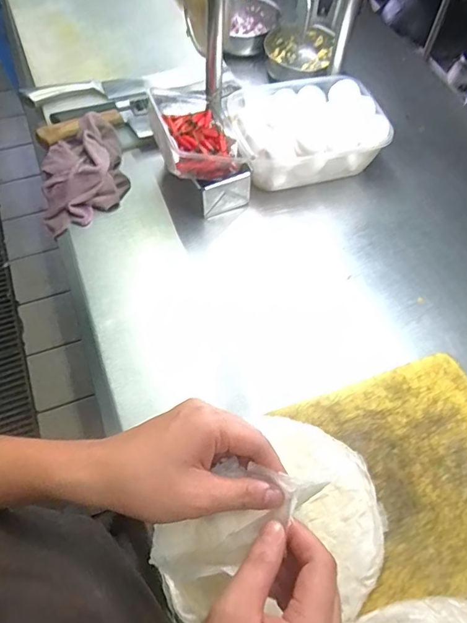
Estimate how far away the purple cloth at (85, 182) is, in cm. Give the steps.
Edge pixels: (86, 114), (86, 226)
Actual size ~ 17.3 cm
Apparent size = 226 - 114 = 112 px
Focal length ~ 460 px
Distance = focal length * actual size / apparent size = 460 * 17.3 / 112 = 71.1 cm
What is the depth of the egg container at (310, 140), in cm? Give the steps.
Edge pixels: (237, 146), (388, 118)
Actual size ~ 24.6 cm
Apparent size = sqrt((388 - 237)**2 + (146 - 118)**2) = 154 px
Distance = focal length * actual size / apparent size = 460 * 24.6 / 154 = 73.5 cm
